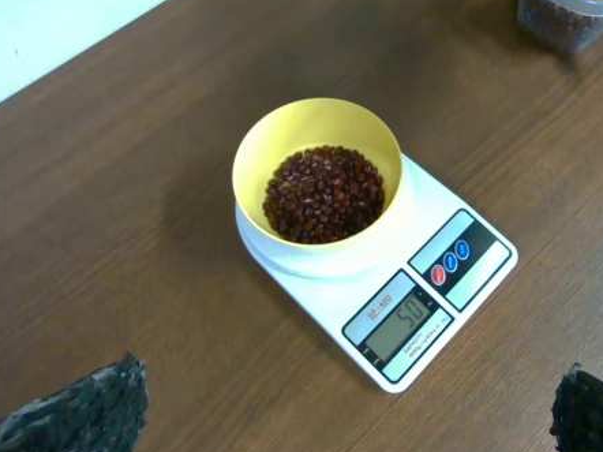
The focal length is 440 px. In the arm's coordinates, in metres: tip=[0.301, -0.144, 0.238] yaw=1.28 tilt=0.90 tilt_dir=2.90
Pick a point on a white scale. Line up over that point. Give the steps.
White scale: pixel (393, 309)
Going straight down, the gripper lands at: (374, 428)
Gap right in the picture ~ 0.015 m
Gap up in the picture ~ 0.082 m
Picture right, in the arm's axes = (cos(yaw), sin(yaw)) = (cos(1.28), sin(1.28)) = (0.287, 0.958)
Picture up, in the arm's axes = (-sin(yaw), cos(yaw)) = (-0.958, 0.287)
Move = gap right * picture right + gap up * picture up = 0.015 * (0.287, 0.958) + 0.082 * (-0.958, 0.287) = (-0.074, 0.038) m
New position = tip + move = (0.301, -0.144) + (-0.074, 0.038) = (0.227, -0.106) m
Length of the move = sqrt((-0.074)**2 + 0.038**2) = 0.083 m
Lined up before moving (within 0.02 m)? 0.083 >= 0.02, so no
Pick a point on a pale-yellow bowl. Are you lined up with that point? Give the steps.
Pale-yellow bowl: pixel (311, 123)
Going straight down, the gripper lands at: (374, 428)
Gap right in the picture ~ -0.045 m
Gap up in the picture ~ 0.216 m
Picture right, in the arm's axes = (cos(yaw), sin(yaw)) = (cos(1.28), sin(1.28)) = (0.287, 0.958)
Picture up, in the arm's axes = (-sin(yaw), cos(yaw)) = (-0.958, 0.287)
Move = gap right * picture right + gap up * picture up = -0.045 * (0.287, 0.958) + 0.216 * (-0.958, 0.287) = (-0.220, 0.019) m
New position = tip + move = (0.301, -0.144) + (-0.220, 0.019) = (0.081, -0.125) m
Length of the move = sqrt((-0.220)**2 + 0.019**2) = 0.221 m
Lined up (within 0.02 m)? 0.221 >= 0.02, so no
